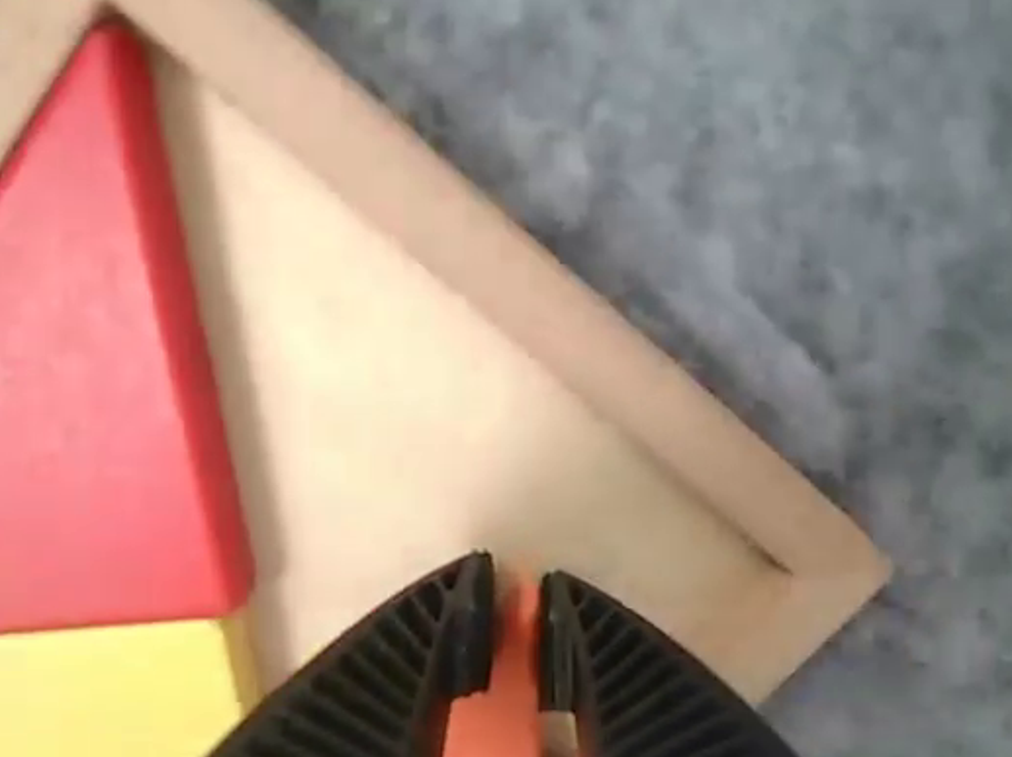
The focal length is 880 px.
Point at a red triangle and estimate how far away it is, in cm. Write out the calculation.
Location: (87, 501)
Endpoints: (52, 93), (94, 623)
Size in pixels = √((94 − 52)² + (623 − 93)²) = 532 px
Physical size ≈ 6.4 cm
Depth = focal length × physical size / size in pixels = 880 × 6.4 / 532 = 10.6 cm
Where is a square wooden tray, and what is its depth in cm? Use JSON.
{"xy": [388, 323], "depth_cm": 11.0}
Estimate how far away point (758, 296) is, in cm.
11.1
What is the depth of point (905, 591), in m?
0.12
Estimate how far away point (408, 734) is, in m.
0.09
